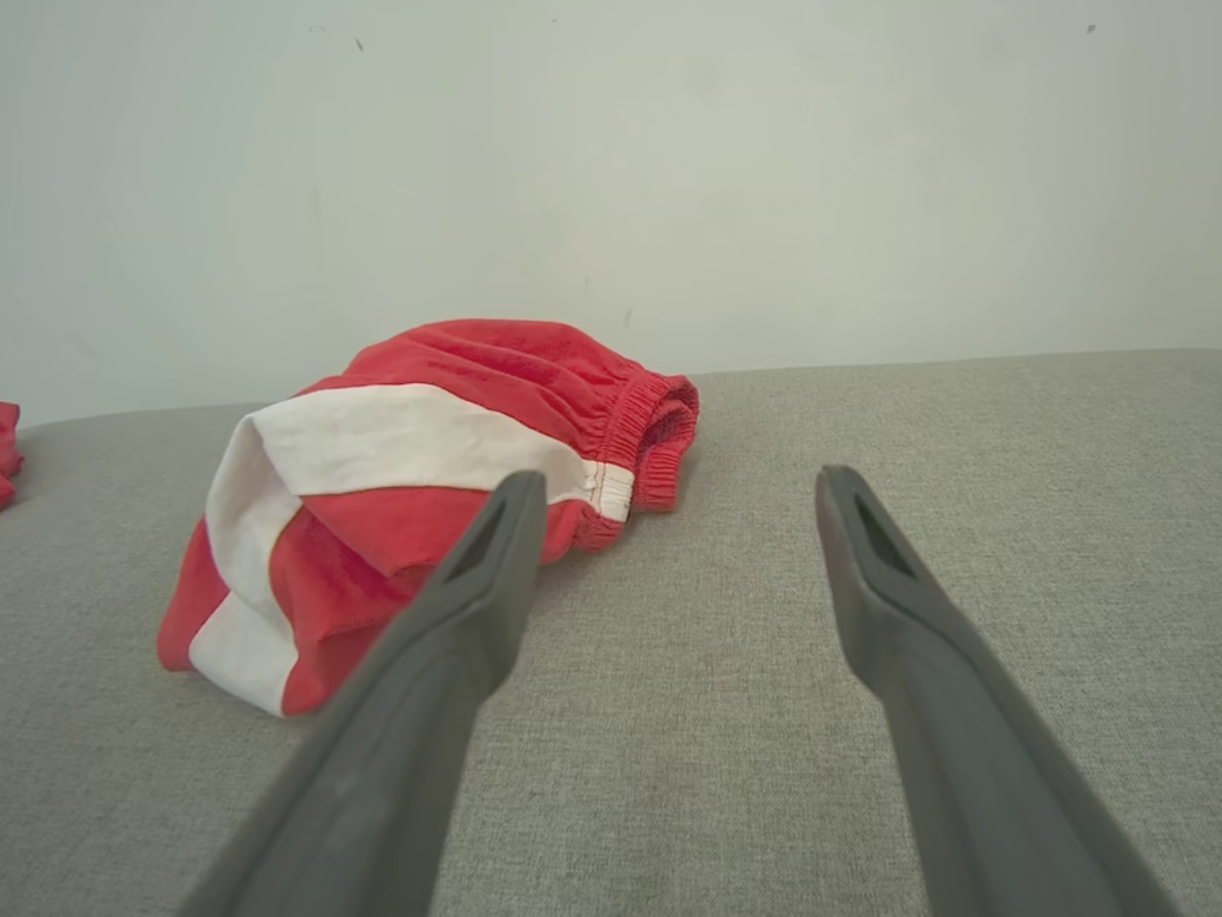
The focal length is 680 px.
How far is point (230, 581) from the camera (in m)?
0.22
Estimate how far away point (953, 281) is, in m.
0.59
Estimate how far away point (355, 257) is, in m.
0.63
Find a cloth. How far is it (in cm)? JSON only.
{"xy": [362, 469], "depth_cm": 21.4}
